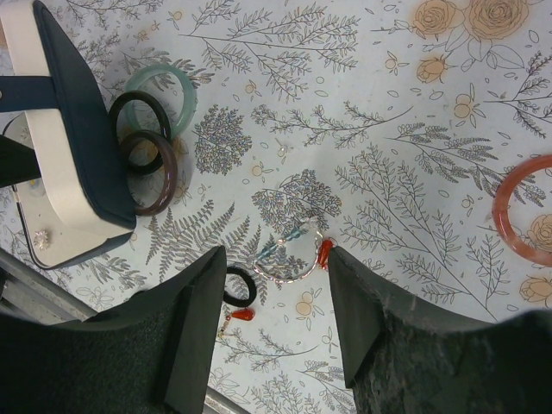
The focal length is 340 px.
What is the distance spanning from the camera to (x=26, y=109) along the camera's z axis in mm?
194

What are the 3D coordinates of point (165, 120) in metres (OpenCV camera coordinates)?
(-0.100, -0.080, 0.296)

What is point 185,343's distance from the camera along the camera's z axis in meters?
0.087

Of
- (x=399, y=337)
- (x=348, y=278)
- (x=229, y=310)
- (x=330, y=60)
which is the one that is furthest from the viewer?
(x=229, y=310)

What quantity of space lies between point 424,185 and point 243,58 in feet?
0.610

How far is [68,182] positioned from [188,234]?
128 millimetres

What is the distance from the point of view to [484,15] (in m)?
0.239

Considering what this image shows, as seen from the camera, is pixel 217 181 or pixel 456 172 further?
pixel 217 181

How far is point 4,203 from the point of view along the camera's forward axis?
385mm

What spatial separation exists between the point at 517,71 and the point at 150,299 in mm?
275

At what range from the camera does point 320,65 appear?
274 millimetres

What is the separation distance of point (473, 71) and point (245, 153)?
0.185m

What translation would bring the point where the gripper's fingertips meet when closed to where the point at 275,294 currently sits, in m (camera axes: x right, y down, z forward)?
(-0.002, 0.052, 0.136)

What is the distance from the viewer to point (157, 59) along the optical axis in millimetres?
322

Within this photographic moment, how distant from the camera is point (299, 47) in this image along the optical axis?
0.918ft

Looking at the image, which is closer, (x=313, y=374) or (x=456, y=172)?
(x=456, y=172)

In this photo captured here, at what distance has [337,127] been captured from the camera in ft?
0.887

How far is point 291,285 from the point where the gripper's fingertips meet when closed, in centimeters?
14.0

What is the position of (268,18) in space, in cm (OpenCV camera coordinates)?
(-0.9, -16.5, 28.8)

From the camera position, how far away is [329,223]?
0.272 m

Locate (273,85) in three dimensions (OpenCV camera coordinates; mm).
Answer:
(-4, -106, 287)

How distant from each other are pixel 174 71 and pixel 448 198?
0.861 feet

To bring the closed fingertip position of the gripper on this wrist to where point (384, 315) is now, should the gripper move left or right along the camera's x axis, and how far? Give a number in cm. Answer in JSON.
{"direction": "right", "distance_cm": 2.4}

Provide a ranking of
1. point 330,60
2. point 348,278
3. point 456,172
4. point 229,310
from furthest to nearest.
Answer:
point 229,310 → point 330,60 → point 456,172 → point 348,278

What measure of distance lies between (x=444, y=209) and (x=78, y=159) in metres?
0.248

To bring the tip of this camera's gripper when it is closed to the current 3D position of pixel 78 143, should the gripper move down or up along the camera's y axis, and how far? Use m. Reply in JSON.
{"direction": "up", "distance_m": 0.060}

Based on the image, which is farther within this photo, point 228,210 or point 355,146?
point 228,210
